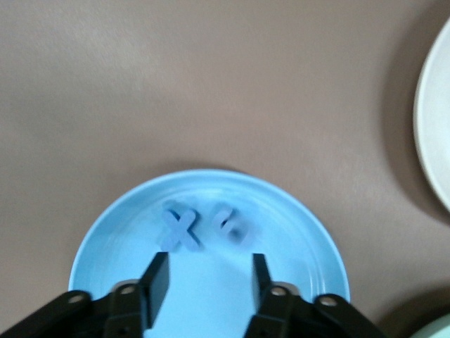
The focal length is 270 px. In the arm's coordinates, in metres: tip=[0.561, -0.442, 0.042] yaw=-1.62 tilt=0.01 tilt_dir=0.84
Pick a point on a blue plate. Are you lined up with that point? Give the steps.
Blue plate: at (208, 303)
Where the gripper would land: (213, 252)
Offset right in the image ≈ -0.005 m
Offset up in the image ≈ -0.042 m
Image right, in the arm's axes = (cos(yaw), sin(yaw)) = (cos(-1.62), sin(-1.62)) = (-0.049, -0.999)
Image up, in the arm's axes = (-sin(yaw), cos(yaw)) = (0.999, -0.049)
Move = offset right * image right + offset up * image up = -0.005 * (-0.049, -0.999) + (-0.042) * (0.999, -0.049) = (-0.042, 0.007) m
New position = tip + move = (0.561, -0.442) + (-0.042, 0.007) = (0.519, -0.435) m
Distance to move = sqrt((-0.042)^2 + 0.007^2) = 0.043 m
Lined up (within 0.02 m)? 0.043 >= 0.02, so no
